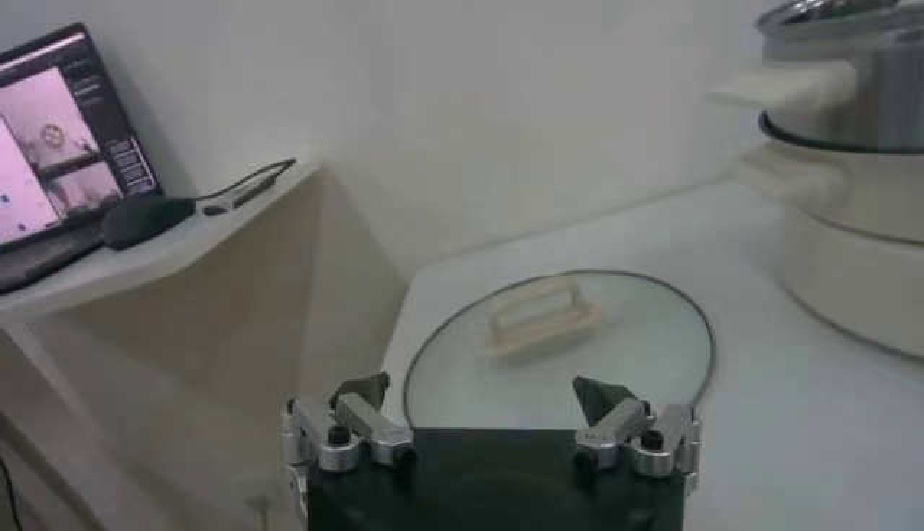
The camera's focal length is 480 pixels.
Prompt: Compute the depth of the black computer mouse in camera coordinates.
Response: approximately 18.7 inches

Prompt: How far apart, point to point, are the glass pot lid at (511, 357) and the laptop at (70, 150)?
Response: approximately 26.6 inches

